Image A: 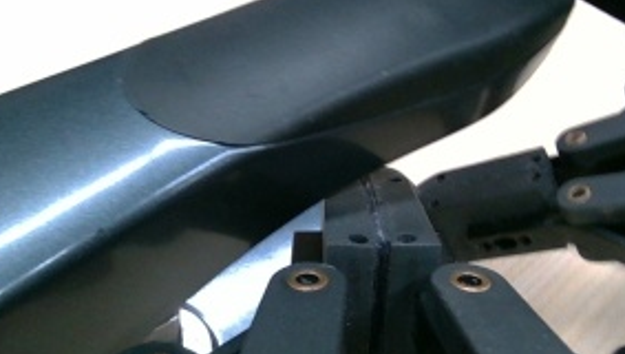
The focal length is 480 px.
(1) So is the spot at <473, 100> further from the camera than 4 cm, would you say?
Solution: yes
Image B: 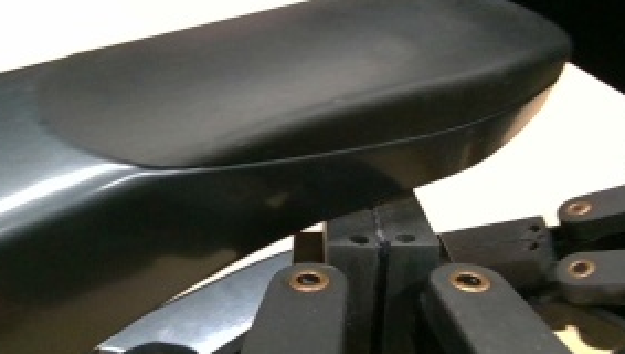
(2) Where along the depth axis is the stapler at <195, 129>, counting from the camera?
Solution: Its depth is about 6.0 cm.
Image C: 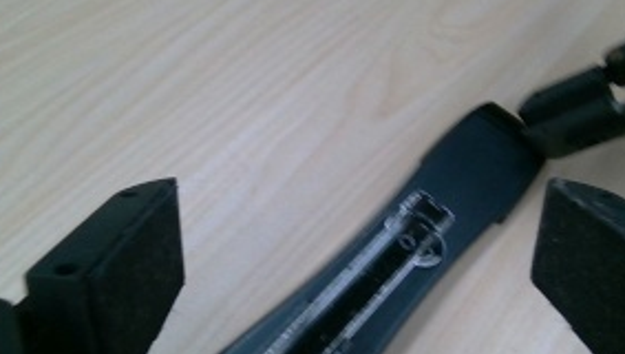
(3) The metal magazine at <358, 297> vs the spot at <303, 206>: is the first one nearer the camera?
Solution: yes
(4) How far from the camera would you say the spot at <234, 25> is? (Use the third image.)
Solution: Its depth is about 29.7 cm.
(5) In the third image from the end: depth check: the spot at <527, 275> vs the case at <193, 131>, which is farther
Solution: The spot at <527, 275> is more distant.
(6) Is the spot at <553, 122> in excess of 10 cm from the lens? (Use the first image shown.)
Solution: yes
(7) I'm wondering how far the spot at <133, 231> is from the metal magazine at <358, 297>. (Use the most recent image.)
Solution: Close to 11.4 cm.
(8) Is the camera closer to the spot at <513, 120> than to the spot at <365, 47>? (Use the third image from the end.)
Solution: no
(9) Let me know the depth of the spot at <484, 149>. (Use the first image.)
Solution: Somewhere near 21.4 cm.
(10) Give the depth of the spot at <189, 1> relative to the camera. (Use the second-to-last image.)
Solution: About 30.5 cm from the camera.
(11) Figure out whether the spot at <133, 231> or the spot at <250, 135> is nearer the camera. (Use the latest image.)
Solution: Pretty sure it's the spot at <133, 231>.
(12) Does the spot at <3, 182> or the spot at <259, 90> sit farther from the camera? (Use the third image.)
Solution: The spot at <259, 90> is the farther one.
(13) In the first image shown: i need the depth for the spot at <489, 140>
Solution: I'd estimate 21.9 cm.
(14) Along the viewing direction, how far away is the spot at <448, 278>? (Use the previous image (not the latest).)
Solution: Depth: 7.3 cm.
